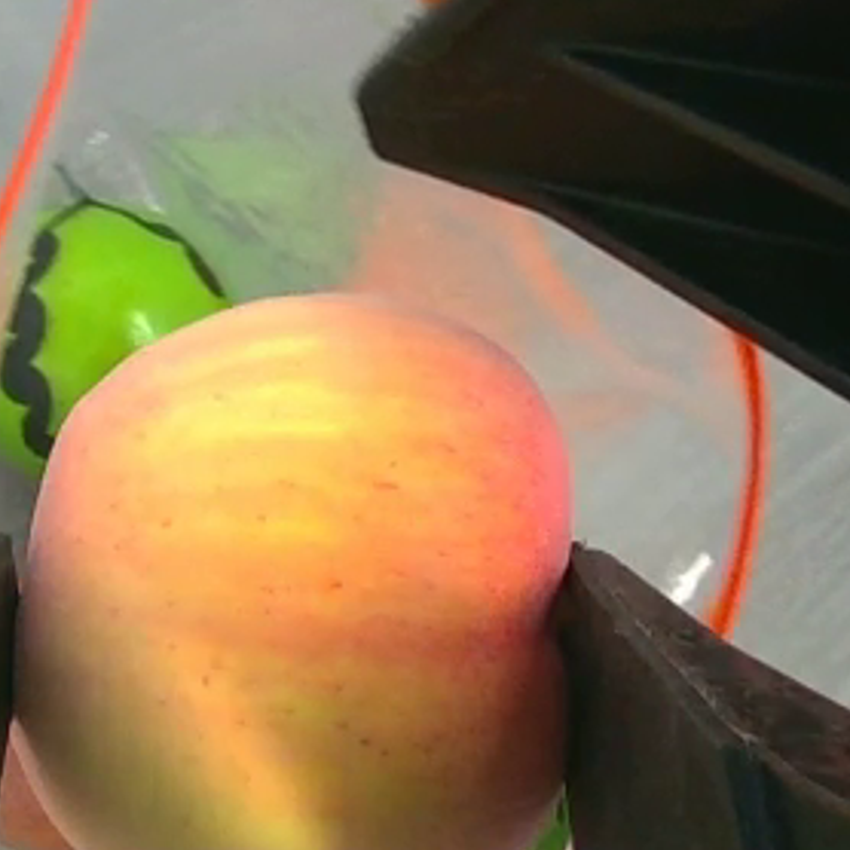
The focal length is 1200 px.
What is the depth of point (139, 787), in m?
0.125
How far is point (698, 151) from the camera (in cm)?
12.6
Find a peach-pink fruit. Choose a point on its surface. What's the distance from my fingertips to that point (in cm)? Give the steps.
Where the fingertips would meet: at (276, 573), depth ≈ 14.9 cm
Peach-pink fruit: at (288, 689), depth ≈ 12.1 cm
Forward = object depth − fingertip depth = 12.1 − 14.9 = -2.8 cm
Right of the fingertips ≈ 0.2 cm
Down from the fingertips ≈ 0.9 cm
Distance = √(forward² + right² + down²) = √((-2.8)² + 0.2² + 0.9²) = 2.9 cm
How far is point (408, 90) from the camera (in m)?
0.144
